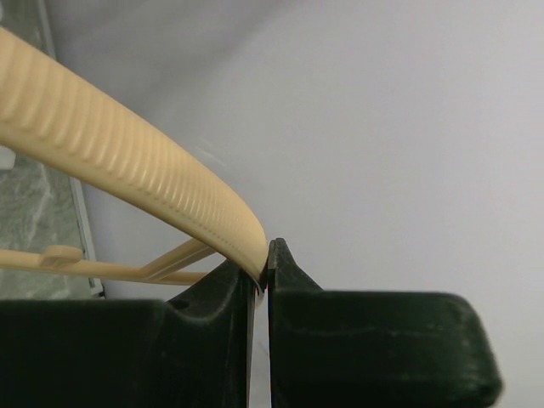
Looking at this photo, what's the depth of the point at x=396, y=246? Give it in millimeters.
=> approximately 367 millimetres
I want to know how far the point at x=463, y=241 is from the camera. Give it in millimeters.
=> approximately 343 millimetres
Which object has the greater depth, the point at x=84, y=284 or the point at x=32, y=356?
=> the point at x=84, y=284
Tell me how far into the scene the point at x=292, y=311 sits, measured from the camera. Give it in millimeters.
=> approximately 33 millimetres
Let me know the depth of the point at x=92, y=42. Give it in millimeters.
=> approximately 488 millimetres
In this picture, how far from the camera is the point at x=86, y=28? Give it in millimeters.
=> approximately 489 millimetres
